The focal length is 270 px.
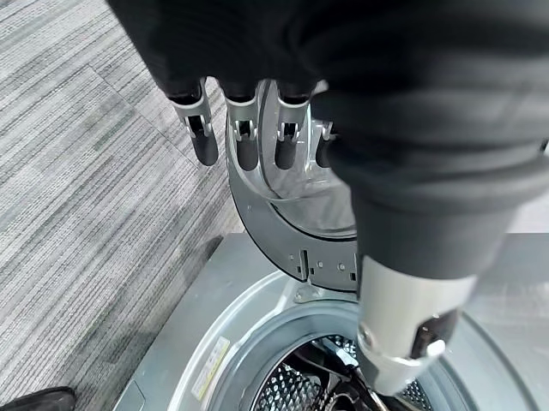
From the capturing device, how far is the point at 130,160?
59.3 cm

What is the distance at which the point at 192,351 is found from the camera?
479mm

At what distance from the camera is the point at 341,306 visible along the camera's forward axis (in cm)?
36.4

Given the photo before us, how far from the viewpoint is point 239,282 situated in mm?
525

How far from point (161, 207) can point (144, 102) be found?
0.244 meters

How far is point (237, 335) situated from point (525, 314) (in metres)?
0.376

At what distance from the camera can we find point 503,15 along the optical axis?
38 millimetres

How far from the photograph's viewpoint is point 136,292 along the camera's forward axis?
0.589 m

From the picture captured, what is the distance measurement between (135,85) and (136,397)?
644 millimetres

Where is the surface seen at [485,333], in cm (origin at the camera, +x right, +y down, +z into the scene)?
(19.3, 10.4, 25.1)

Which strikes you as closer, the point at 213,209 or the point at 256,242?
the point at 256,242

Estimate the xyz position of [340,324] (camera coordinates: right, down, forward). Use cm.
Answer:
(8.3, 14.2, 37.0)

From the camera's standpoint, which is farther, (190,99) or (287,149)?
(287,149)

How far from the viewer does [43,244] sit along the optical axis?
489 millimetres

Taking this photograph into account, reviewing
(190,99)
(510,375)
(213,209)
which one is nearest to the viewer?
(190,99)

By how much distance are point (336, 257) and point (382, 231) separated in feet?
0.990

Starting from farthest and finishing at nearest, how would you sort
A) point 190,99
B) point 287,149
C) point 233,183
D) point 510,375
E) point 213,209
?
point 213,209 > point 233,183 > point 510,375 > point 287,149 > point 190,99

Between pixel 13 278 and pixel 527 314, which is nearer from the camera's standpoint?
pixel 527 314

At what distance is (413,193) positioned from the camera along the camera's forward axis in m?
0.056

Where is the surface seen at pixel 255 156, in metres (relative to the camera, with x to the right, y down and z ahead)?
(-0.017, -0.046, 0.187)

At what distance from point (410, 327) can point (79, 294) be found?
62.4cm

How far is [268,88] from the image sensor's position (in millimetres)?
400

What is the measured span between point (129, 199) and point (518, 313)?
66.0 cm
